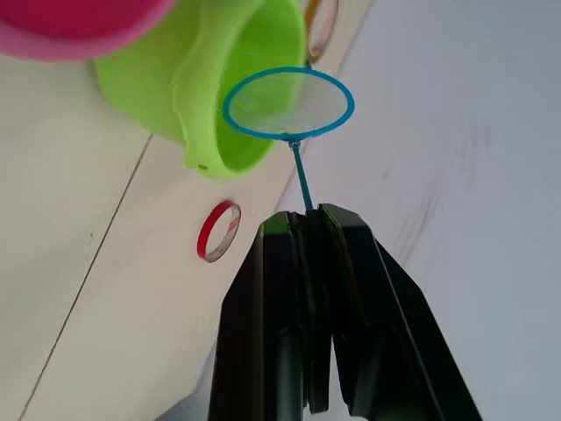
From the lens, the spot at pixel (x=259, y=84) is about 7.2 in away.
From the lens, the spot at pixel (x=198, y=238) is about 17.5 in away.
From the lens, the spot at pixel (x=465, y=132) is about 24.2 in away.
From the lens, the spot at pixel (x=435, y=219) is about 24.3 in away.
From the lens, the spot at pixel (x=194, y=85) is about 6.8 in away.
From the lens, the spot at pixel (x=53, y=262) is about 10.1 in away.
